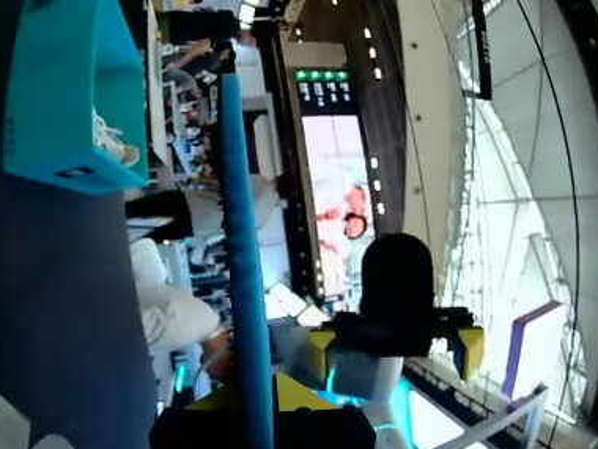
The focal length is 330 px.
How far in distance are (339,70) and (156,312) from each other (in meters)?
7.551

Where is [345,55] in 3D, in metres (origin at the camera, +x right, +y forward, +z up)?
(1.206, 7.341, 4.097)

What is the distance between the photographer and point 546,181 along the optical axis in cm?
393.1

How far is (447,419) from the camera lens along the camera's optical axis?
296.8cm

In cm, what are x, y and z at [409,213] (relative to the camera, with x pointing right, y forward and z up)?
(211.0, 608.8, 22.7)

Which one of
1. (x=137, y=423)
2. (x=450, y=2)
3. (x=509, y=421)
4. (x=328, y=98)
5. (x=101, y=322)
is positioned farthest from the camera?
(x=328, y=98)

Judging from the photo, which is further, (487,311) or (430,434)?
(487,311)

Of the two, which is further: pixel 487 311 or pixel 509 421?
pixel 487 311

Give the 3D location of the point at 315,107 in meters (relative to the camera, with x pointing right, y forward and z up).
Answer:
(0.411, 7.244, 2.640)

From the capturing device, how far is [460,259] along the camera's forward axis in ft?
17.796

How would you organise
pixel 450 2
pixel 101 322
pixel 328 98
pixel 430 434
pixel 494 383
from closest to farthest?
pixel 101 322
pixel 430 434
pixel 494 383
pixel 450 2
pixel 328 98

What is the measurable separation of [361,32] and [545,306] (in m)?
6.597

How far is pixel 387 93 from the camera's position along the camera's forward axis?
245.55 inches

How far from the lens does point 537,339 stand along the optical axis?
1.808 metres

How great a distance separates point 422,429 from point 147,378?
3303 mm

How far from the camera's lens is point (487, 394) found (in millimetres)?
4022

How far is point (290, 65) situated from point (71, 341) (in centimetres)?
788.7

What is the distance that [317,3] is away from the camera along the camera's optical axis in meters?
7.216

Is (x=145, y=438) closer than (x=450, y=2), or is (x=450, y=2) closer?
(x=145, y=438)

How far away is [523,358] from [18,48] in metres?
2.717

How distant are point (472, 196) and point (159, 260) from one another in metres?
5.365

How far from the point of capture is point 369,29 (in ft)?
20.048

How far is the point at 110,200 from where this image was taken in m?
0.776
